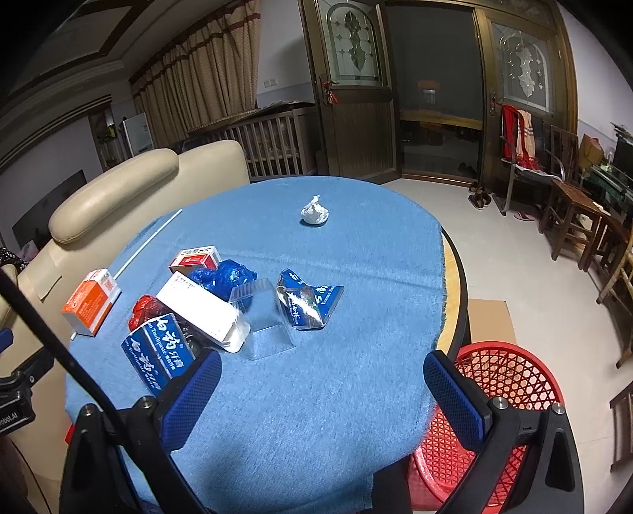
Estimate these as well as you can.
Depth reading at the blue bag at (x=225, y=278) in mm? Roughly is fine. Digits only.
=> 294
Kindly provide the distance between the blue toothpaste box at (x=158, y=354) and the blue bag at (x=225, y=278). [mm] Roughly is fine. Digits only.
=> 130
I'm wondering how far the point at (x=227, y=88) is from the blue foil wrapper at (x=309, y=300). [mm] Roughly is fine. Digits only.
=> 3298
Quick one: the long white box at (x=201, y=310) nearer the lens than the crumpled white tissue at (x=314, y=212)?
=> yes
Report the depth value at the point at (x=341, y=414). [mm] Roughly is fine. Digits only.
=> 204
